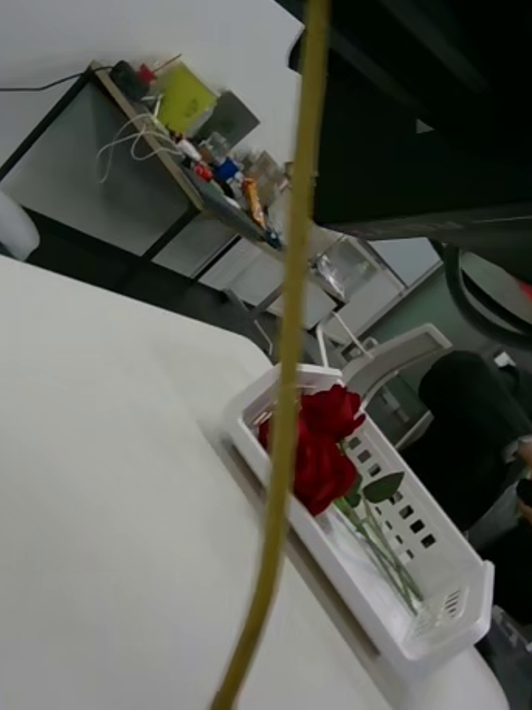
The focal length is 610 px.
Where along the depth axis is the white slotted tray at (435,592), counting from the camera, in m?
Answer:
0.845 metres
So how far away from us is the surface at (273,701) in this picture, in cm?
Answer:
48.1 centimetres
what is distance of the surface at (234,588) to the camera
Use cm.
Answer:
54.6 centimetres
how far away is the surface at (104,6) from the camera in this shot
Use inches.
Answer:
79.7 inches
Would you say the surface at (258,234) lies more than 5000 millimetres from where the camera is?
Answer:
No
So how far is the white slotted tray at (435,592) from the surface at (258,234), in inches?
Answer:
67.1 inches
